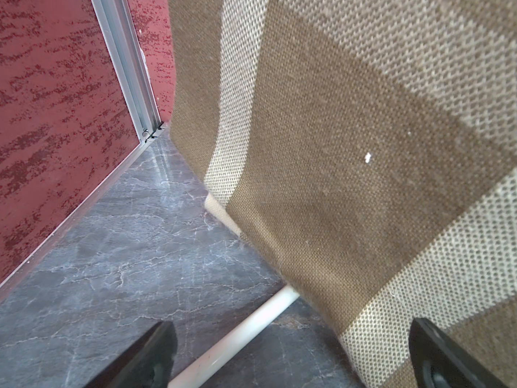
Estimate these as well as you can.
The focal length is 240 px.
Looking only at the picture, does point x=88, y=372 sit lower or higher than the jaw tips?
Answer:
Lower.
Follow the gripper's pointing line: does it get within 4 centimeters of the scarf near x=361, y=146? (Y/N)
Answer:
N.
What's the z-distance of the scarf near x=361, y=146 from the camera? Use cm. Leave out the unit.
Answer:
10.6
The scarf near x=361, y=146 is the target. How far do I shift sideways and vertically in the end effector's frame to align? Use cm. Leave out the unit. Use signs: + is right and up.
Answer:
3.0, 5.7
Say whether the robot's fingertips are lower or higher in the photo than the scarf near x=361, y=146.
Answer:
Lower.
